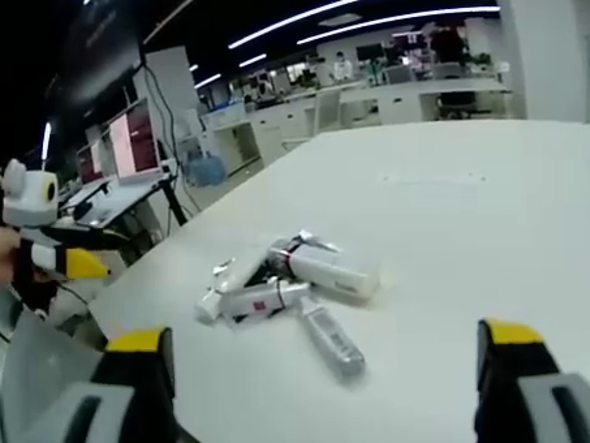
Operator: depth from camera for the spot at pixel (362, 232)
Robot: 443 millimeters.
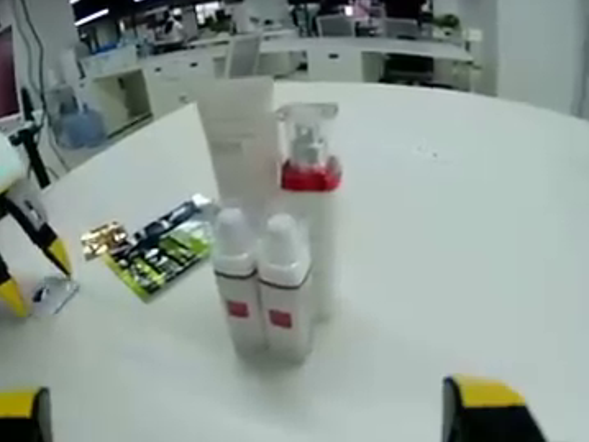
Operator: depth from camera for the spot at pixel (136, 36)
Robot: 4365 millimeters.
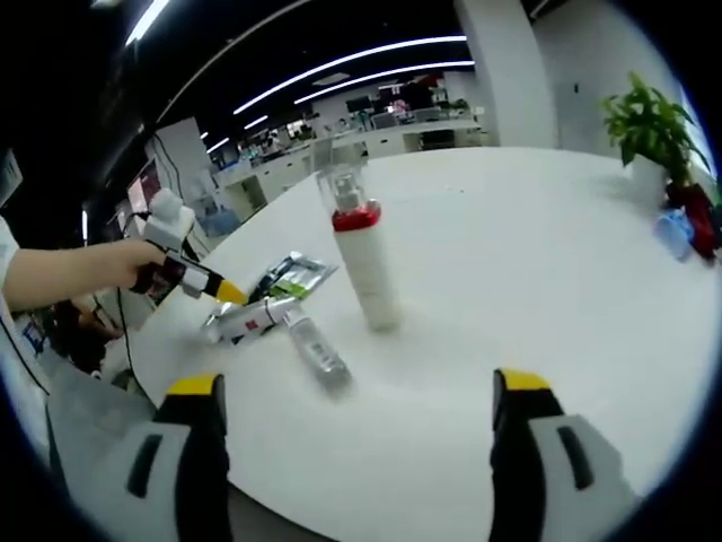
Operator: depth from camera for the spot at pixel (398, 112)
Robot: 3755 millimeters.
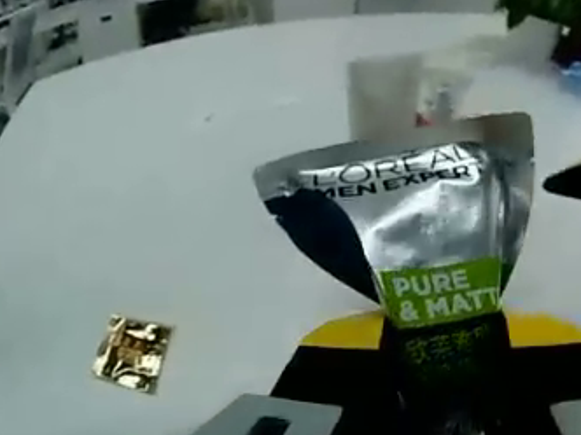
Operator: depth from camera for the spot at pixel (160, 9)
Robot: 2708 millimeters.
